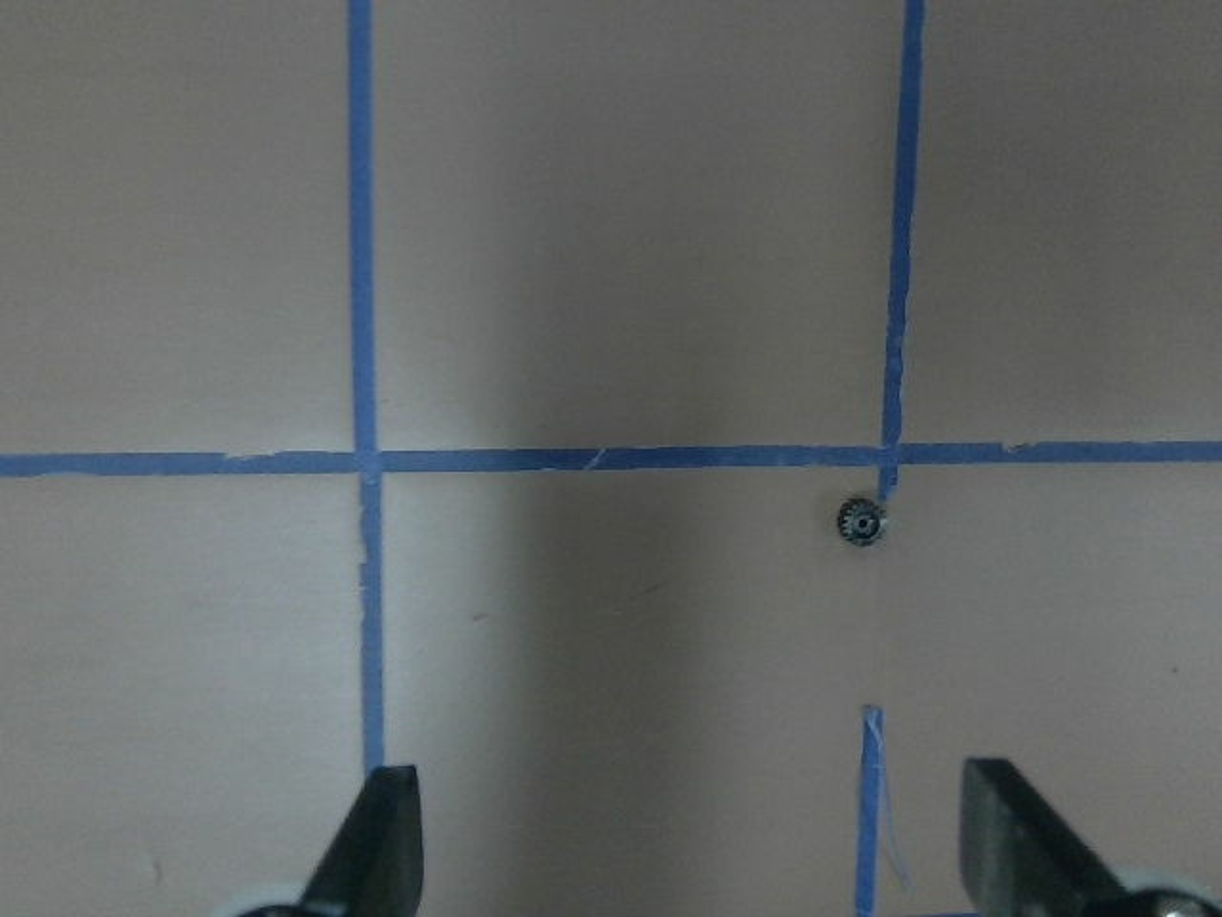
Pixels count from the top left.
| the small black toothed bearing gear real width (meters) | 0.023 |
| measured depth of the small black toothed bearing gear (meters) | 0.418 |
